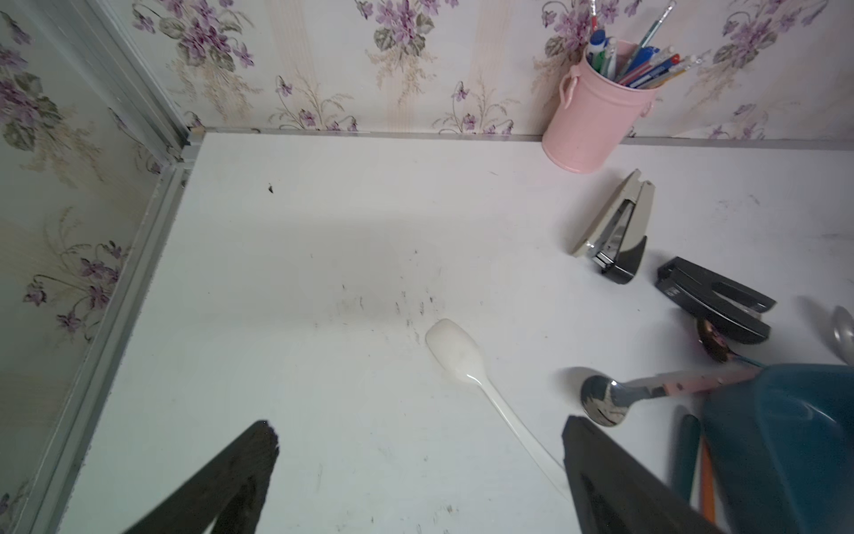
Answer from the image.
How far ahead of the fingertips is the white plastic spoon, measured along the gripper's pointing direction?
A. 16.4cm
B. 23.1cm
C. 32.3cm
A
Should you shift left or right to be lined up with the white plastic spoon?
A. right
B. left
A
